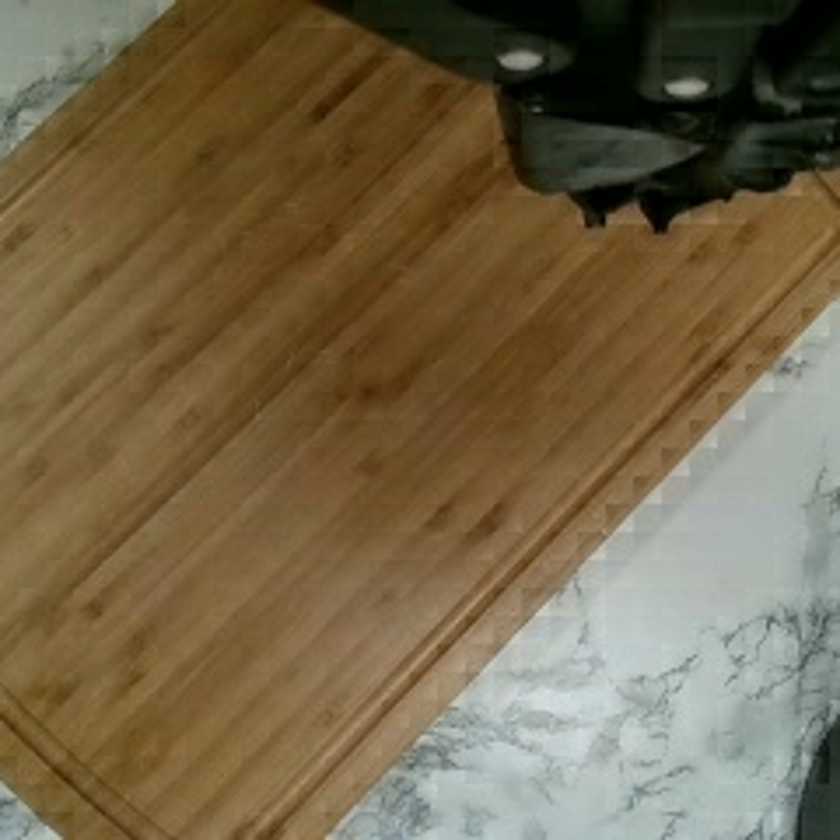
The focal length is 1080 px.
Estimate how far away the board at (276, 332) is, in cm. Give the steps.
Real size ≈ 29.6 cm
Edge pixels: (50, 120), (552, 593)
Size in the image = √((552 − 50)² + (593 − 120)²) = 690 px
Distance = focal length × real size ÷ size in the image = 1080 × 29.6 ÷ 690 = 46.3 cm
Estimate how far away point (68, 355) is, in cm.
44.9
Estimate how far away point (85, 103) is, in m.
0.47
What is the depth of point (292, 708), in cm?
41.7
